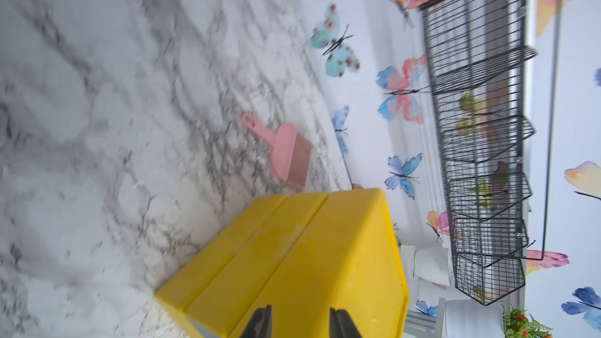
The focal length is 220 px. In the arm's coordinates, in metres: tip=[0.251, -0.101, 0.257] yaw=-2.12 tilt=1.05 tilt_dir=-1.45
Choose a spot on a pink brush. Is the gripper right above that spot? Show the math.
Pink brush: pixel (290, 146)
Going straight down, the gripper lands at: (116, 256)
Gap right in the image ≈ 0.276 m
Gap up in the image ≈ 0.174 m
Image right, in the arm's axes = (cos(yaw), sin(yaw)) = (cos(-2.12), sin(-2.12)) = (-0.522, -0.853)
Image up, in the arm's axes = (-sin(yaw), cos(yaw)) = (0.853, -0.522)
Move = gap right × image right + gap up × image up = 0.276 × (-0.522, -0.853) + 0.174 × (0.853, -0.522) = (0.004, -0.326) m
New position = tip + move = (0.251, -0.101) + (0.004, -0.326) = (0.255, -0.427) m
Length of the move = √(0.004² + (-0.326)²) = 0.326 m
Lined up (within 0.02 m)? 0.326 ≥ 0.02, so no
